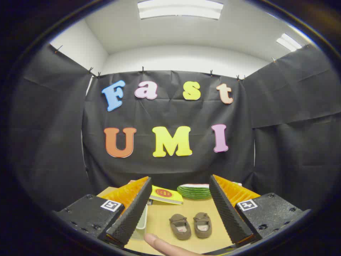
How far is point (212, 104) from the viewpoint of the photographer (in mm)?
1194

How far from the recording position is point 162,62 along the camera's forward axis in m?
1.510

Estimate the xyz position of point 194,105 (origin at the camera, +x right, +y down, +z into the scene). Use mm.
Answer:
(253, -266, 1189)

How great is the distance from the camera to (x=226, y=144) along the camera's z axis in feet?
3.562

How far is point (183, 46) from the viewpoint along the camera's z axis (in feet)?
5.271

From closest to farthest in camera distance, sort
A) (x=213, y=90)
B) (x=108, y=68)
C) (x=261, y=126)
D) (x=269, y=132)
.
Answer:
(x=269, y=132) < (x=261, y=126) < (x=213, y=90) < (x=108, y=68)

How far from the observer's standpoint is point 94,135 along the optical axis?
3.396 ft

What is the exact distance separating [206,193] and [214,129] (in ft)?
2.335

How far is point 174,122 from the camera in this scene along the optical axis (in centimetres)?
113.5

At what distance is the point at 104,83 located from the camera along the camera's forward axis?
4.053 ft

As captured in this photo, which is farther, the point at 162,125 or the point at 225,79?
the point at 225,79

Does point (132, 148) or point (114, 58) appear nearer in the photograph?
point (132, 148)

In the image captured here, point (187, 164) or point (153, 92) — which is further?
point (153, 92)

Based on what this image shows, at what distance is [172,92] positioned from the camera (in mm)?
1223

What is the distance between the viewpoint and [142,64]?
60.03 inches

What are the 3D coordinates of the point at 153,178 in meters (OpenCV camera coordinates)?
(-0.163, 0.531, 0.966)

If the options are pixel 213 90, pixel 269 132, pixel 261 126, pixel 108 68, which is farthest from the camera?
pixel 108 68

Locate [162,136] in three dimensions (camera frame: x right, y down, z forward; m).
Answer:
(-0.072, 0.093, 1.088)

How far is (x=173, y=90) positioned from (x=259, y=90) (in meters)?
1.006

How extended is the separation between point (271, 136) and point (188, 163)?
0.900 meters

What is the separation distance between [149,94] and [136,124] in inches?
15.74

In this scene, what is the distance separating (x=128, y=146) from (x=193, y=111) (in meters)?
0.755

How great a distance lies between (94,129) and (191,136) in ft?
3.364
